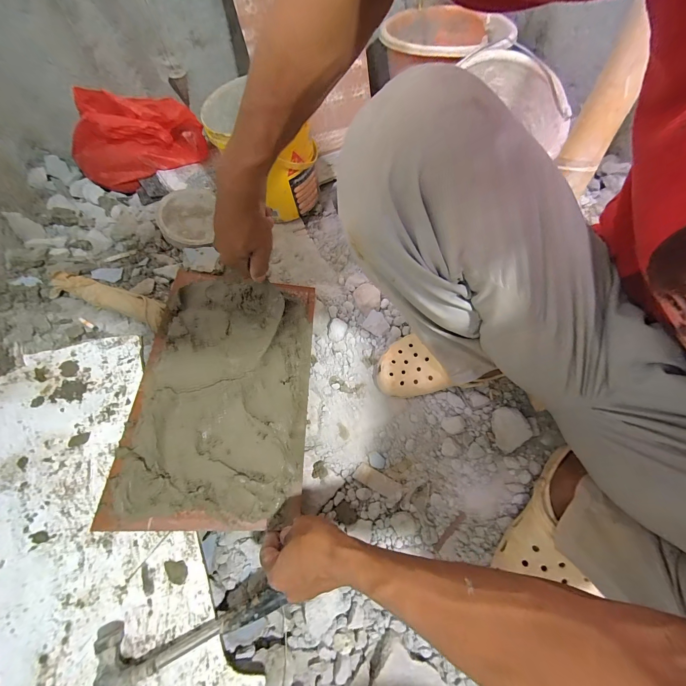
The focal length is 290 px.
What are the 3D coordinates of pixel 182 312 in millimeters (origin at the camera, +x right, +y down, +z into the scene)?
(-268, -52, 493)

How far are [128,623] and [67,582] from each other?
0.086 m

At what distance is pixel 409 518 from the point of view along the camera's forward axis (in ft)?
1.492

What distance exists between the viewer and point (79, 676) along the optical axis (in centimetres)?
31.6

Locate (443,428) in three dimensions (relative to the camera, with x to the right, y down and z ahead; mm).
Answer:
(175, 149, 513)

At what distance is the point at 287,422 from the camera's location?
0.440 meters

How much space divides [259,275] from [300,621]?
1.559 feet

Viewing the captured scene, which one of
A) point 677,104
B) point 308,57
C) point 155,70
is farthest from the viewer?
point 155,70

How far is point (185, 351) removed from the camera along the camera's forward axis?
0.454 metres

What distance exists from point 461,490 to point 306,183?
0.635m

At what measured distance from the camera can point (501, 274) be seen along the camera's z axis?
0.217m

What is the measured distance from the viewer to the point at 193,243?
0.605 meters

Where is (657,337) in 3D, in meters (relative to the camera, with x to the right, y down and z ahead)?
(0.265, -0.005, 0.248)

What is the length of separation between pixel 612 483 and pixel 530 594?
0.604ft

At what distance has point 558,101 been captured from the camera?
1.796 feet

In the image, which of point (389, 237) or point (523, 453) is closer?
point (389, 237)

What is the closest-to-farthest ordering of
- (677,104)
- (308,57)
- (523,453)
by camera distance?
(677,104) → (308,57) → (523,453)

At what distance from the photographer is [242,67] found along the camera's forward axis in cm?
72.9

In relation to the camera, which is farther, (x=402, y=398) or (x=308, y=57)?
(x=402, y=398)

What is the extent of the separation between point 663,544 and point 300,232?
2.327 ft

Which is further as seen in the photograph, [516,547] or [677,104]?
[516,547]

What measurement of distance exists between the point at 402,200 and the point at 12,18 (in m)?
0.891

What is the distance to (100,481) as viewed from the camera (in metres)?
0.389
